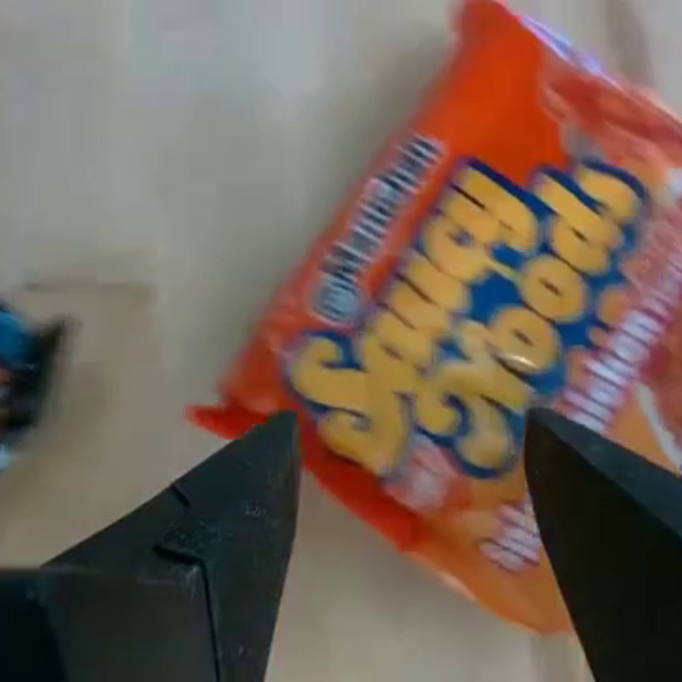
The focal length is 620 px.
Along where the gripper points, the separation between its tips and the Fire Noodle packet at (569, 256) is 1.4 in.
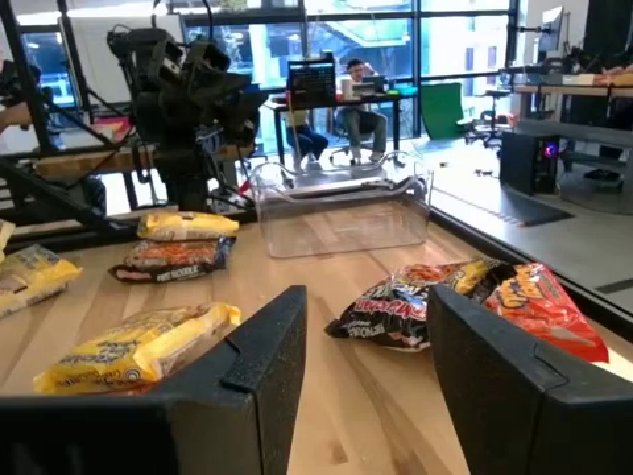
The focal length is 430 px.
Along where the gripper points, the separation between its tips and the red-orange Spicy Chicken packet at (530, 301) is 9.1 in.
